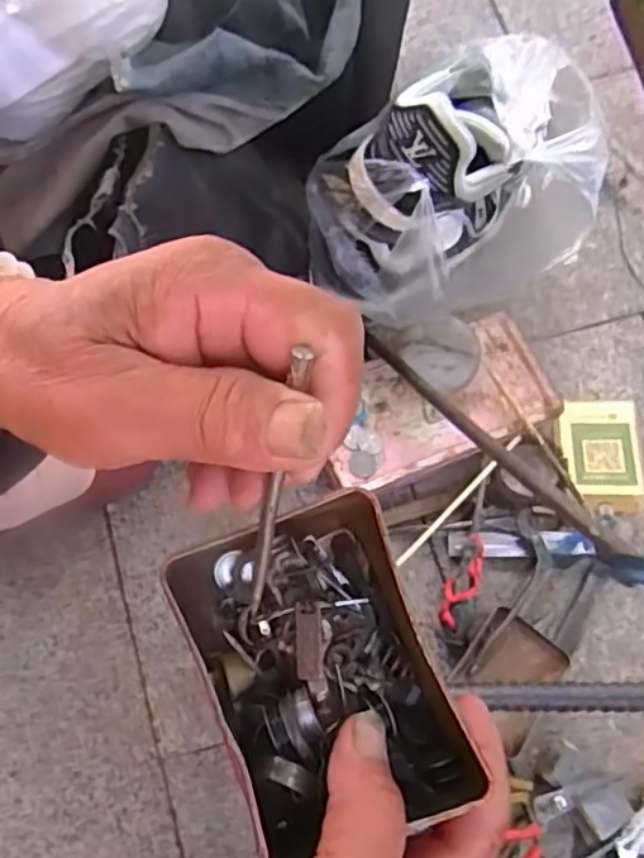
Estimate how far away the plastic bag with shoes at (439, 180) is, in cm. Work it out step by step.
Endpoints: (314, 281), (593, 92)
True size ≈ 31.1 cm
Size in the image = √((593 - 314)² + (281 - 92)²) = 337 px
Focal length ≈ 720 px
Distance = focal length · true size / size in the image = 720 · 31.1 / 337 = 66.4 cm
